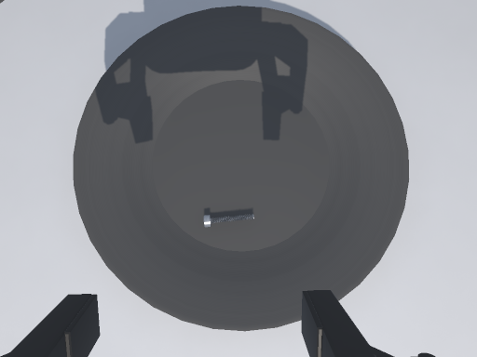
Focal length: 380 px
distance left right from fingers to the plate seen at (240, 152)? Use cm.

2cm right

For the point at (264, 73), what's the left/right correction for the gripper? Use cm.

4cm right

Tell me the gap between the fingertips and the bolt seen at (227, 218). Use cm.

about 11cm

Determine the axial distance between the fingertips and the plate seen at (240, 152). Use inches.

about 5in

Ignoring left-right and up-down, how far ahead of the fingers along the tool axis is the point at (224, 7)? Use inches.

about 6in

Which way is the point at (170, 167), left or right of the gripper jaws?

left

